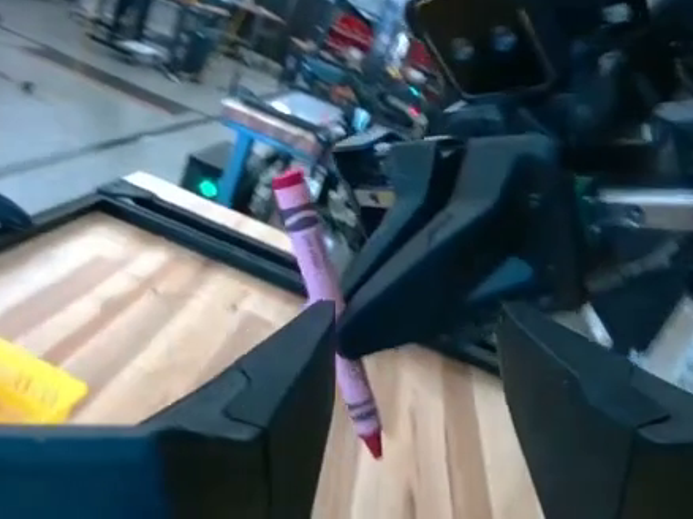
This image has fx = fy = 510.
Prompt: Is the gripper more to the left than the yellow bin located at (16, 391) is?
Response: Nope.

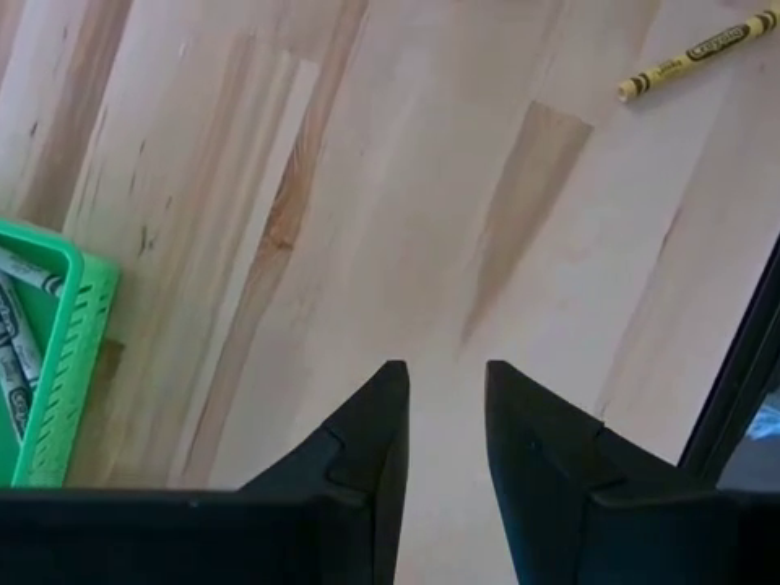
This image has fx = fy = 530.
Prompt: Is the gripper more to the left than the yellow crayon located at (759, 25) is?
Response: Yep.

